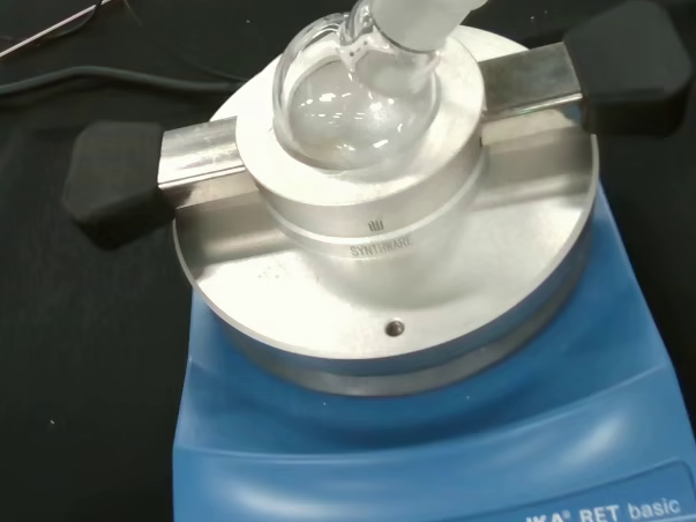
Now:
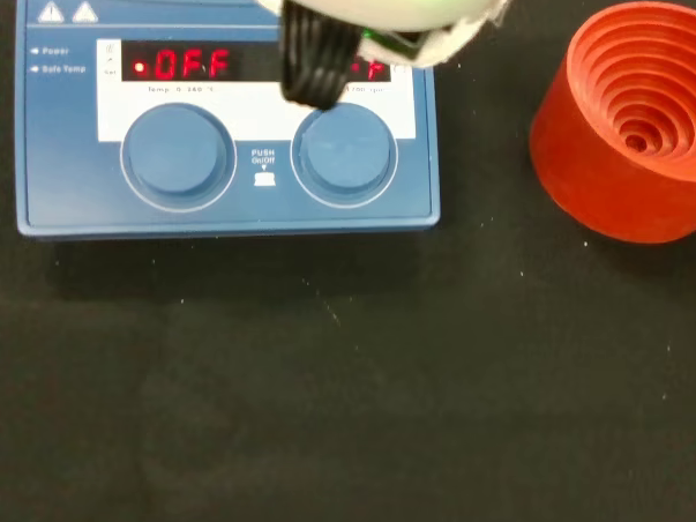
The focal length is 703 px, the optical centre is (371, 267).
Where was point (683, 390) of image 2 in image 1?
out of view
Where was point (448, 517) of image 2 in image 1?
out of view
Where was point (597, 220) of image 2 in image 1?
out of view
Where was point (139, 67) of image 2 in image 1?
out of view
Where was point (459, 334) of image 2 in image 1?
out of view
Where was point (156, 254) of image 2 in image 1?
out of view
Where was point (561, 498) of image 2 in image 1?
out of view
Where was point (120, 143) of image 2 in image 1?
out of view
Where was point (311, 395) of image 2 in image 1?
out of view
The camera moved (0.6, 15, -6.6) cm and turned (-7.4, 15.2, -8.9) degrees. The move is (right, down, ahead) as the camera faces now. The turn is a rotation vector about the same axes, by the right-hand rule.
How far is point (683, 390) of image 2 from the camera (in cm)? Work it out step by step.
Same point in image 1: out of view, so can't triangulate
Depth by eye ≈ 29.0 cm
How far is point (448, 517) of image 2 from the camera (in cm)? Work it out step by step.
Same point in image 1: out of view, so can't triangulate
Depth by eye ≈ 25.8 cm
